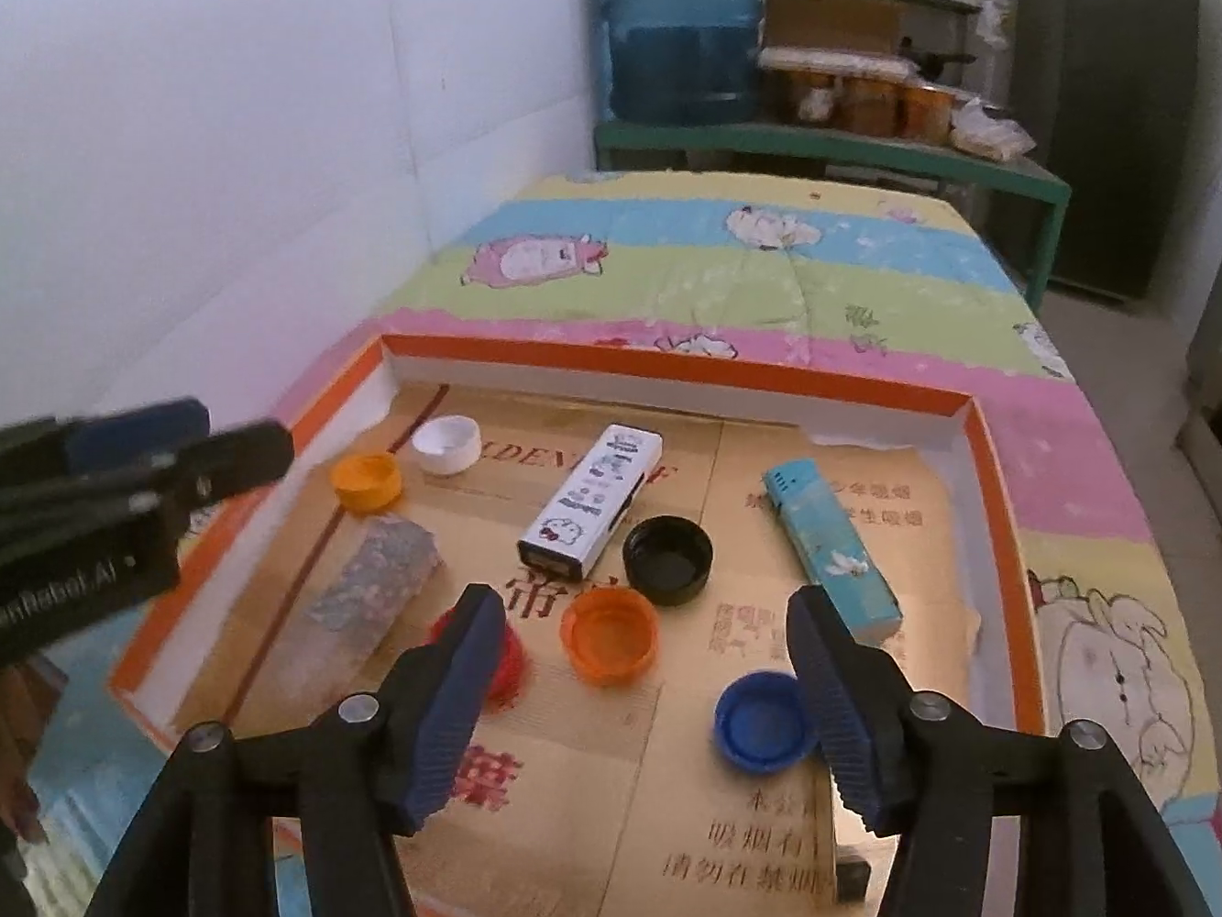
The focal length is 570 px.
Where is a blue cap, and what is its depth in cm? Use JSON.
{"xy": [765, 717], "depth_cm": 14.8}
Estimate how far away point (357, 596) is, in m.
0.17
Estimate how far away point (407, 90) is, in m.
0.38
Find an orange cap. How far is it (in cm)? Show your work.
Pixel: (611, 633)
Edges: (560, 639), (658, 633)
Size in pixels = sqrt((658 - 560)^2 + (639 - 633)^2) = 98 px
Physical size ≈ 3.0 cm
Depth = focal length * physical size / size in pixels = 570 * 3.0 / 98 = 17.4 cm
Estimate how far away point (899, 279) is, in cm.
38.5
